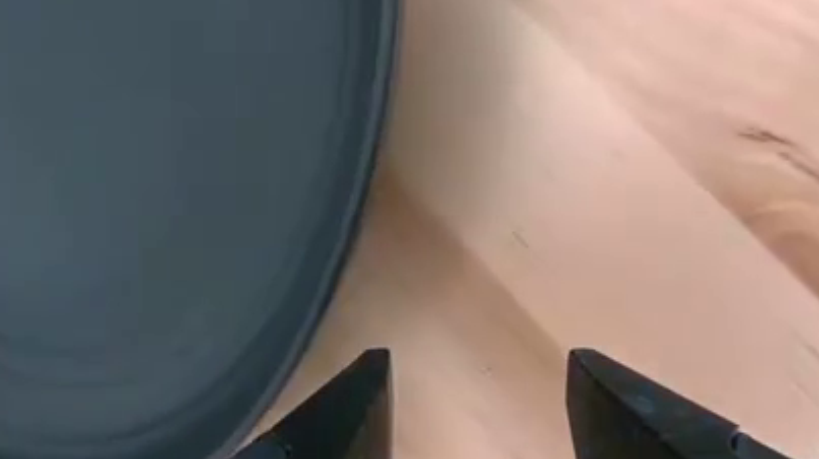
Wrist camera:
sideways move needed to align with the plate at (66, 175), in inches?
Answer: left: 4.1in
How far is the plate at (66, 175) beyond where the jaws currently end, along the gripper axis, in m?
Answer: ~0.072m
